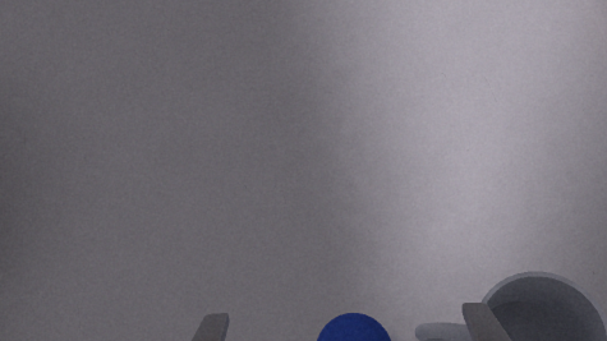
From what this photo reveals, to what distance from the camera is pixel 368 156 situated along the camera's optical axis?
0.493 meters

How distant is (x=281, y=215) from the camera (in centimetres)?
49.1

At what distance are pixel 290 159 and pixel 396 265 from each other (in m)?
0.135

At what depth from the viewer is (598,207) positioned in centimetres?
43.2

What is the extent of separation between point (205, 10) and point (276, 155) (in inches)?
7.57

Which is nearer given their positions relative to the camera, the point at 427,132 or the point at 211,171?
the point at 427,132

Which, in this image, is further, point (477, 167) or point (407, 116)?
point (407, 116)

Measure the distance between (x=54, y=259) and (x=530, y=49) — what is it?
1.545 feet

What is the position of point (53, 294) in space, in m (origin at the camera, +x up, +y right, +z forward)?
(-0.111, -0.223, 0.512)

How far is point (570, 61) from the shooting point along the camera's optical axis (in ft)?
1.586

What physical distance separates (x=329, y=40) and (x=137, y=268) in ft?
0.909

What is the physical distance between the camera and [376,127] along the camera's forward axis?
0.502 meters

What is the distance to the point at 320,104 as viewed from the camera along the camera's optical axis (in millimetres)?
524

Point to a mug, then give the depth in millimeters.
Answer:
(542, 333), 404 millimeters

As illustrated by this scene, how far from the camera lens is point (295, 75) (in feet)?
1.779

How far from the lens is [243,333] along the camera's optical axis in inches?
18.07

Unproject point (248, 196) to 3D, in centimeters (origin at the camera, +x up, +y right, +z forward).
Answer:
(-2.3, -4.9, 50.5)
